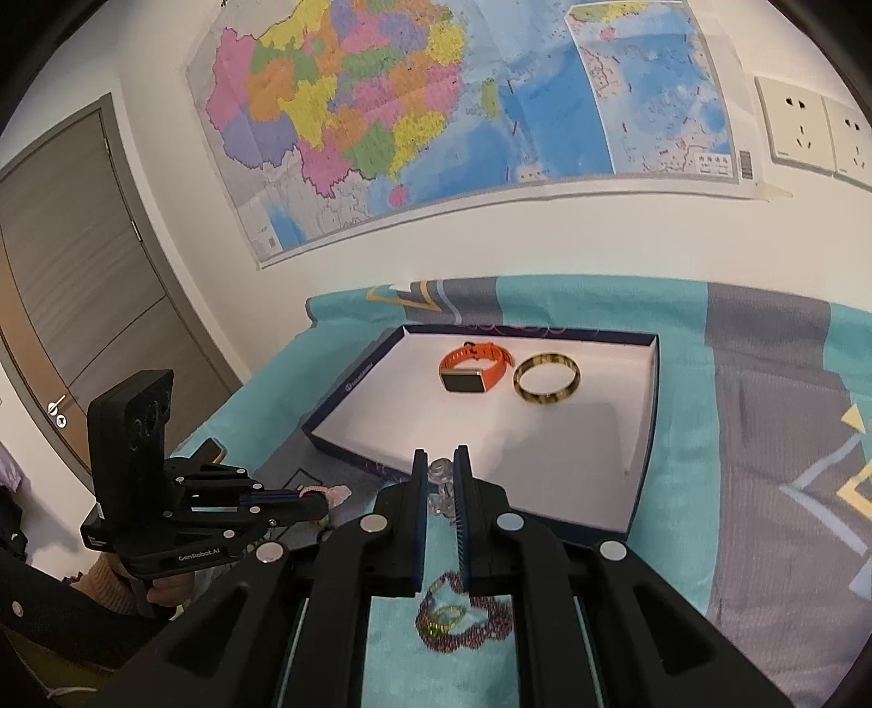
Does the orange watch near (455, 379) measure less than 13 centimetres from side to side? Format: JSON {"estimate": true}
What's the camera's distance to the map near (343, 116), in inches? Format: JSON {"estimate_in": 14}
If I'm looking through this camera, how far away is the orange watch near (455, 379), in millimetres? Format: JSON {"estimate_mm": 314}
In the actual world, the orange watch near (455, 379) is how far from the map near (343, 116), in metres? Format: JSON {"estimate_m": 0.39}
